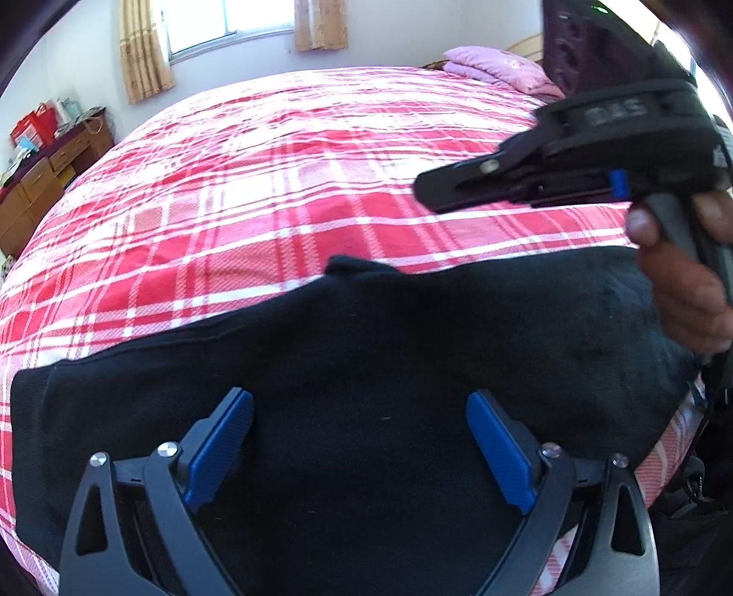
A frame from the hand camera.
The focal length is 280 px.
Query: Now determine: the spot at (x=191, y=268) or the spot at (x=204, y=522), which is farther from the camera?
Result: spot at (x=191, y=268)
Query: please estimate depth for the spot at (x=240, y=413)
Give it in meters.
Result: 0.097
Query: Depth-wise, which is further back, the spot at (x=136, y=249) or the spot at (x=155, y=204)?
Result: spot at (x=155, y=204)
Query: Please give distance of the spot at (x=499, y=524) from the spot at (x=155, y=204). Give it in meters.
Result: 0.359
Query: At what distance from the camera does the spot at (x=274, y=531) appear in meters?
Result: 0.083
